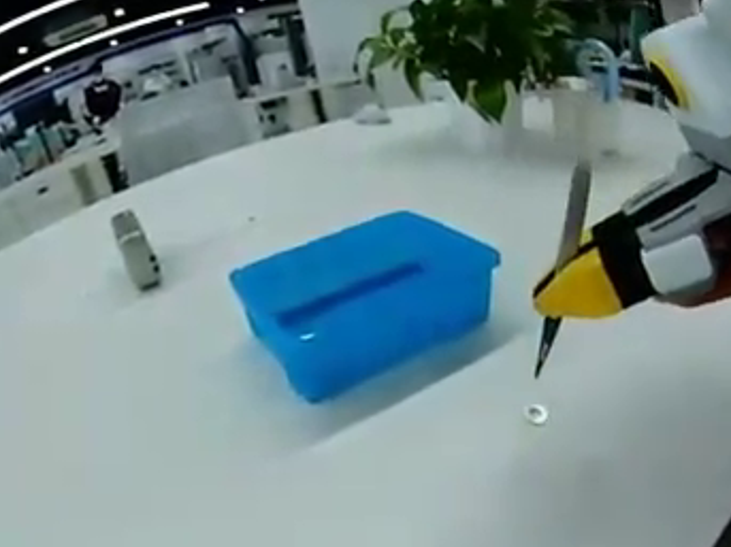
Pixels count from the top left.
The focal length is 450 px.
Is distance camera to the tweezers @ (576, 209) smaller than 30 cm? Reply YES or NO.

YES

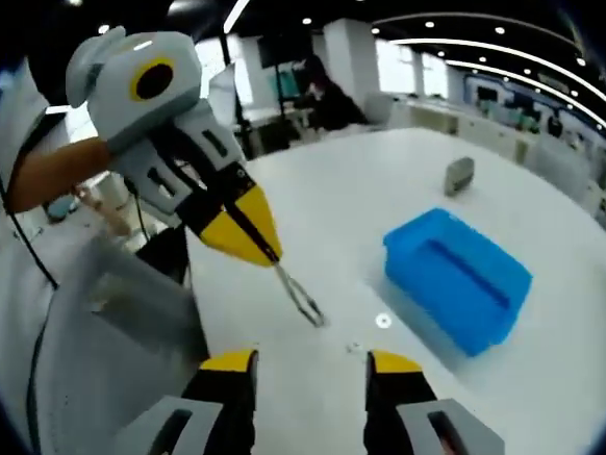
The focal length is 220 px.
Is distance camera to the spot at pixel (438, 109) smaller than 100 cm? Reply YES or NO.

NO

